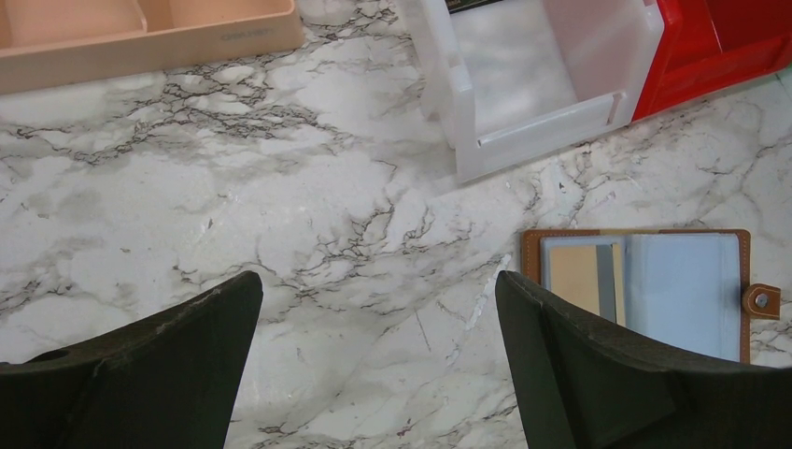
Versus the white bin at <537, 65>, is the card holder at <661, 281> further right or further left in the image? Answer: right
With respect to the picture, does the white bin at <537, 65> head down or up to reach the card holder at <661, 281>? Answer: down
